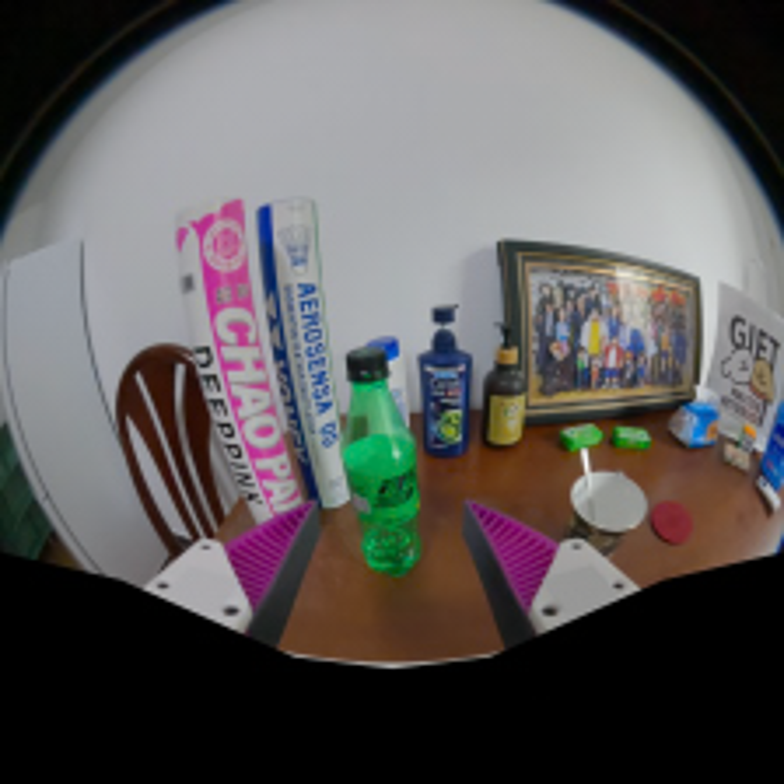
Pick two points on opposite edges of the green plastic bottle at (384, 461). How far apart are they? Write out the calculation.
Physical span: about 5.6 cm
Endpoints: (344, 464), (414, 459)
Span in pixels = sqrt((414 - 344)^2 + (464 - 459)^2) = 70 px
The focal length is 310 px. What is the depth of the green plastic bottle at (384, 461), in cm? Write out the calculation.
Distance from the camera = focal length * physical span / span in pixels = 310 * 5.6 / 70 = 24.8 cm
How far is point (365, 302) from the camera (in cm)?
58.1
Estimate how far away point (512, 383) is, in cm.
45.8
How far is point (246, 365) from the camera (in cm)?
24.4
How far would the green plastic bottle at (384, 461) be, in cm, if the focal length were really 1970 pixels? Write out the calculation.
Distance from the camera = focal length * physical span / span in pixels = 1970 * 5.6 / 70 = 157.6 cm
